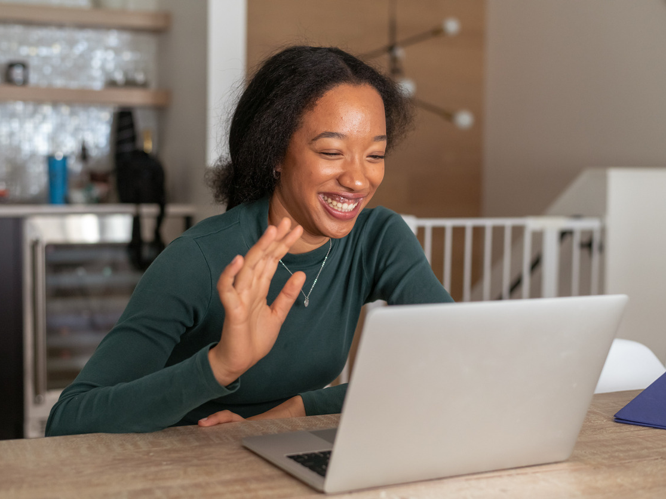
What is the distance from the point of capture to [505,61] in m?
4.59

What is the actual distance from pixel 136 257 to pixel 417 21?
244 centimetres

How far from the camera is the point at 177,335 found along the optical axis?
3.64 feet

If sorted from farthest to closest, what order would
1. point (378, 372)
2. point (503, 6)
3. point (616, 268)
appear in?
point (503, 6)
point (616, 268)
point (378, 372)

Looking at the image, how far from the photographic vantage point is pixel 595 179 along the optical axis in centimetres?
299

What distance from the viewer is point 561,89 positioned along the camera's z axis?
4.08 meters

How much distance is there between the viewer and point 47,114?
3.57m

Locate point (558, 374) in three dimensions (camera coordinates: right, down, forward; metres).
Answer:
(0.24, 0.13, 0.77)

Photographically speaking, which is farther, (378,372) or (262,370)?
(262,370)

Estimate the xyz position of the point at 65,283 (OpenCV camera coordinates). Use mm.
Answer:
(-1134, 143, 3118)

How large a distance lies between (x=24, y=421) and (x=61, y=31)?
1.84 metres

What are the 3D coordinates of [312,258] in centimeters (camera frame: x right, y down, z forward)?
(-4, 2, 129)

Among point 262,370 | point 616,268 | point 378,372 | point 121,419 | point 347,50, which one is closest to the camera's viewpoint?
point 378,372

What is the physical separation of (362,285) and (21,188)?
2720 millimetres

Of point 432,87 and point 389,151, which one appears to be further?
point 432,87

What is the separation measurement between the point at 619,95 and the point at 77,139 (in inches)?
106

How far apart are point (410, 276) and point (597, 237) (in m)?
1.87

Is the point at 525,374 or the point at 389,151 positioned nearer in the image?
the point at 525,374

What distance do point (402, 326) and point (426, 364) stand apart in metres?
0.06

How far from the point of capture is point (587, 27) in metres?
3.85

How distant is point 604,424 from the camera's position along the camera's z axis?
1.00m

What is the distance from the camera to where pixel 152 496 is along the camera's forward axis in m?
0.70

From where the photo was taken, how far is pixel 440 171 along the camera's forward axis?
4.70 m
